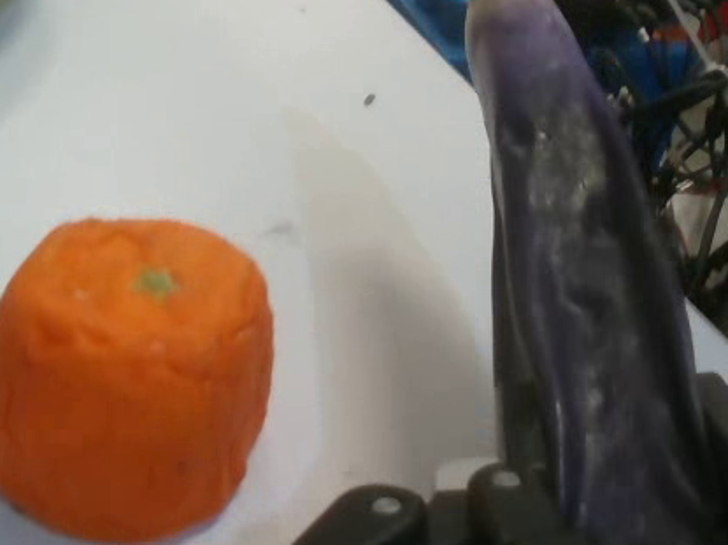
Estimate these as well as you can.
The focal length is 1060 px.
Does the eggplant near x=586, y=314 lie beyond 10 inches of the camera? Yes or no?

No

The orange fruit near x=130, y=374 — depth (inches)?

Roughly 8.0 inches

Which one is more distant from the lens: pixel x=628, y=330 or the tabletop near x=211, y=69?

The tabletop near x=211, y=69

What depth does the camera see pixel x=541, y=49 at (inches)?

Roughly 7.4 inches

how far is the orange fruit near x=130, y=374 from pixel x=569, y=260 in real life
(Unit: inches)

Roughly 3.4 inches

